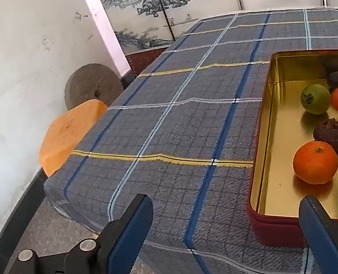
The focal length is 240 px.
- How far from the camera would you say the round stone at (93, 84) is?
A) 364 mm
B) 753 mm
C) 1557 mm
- C) 1557 mm
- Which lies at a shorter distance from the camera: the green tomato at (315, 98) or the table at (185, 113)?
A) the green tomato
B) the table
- A) the green tomato
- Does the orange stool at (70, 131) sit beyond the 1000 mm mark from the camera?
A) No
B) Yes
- A) No
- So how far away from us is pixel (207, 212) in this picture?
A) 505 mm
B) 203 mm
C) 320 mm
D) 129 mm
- B) 203 mm
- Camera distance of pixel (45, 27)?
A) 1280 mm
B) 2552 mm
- A) 1280 mm
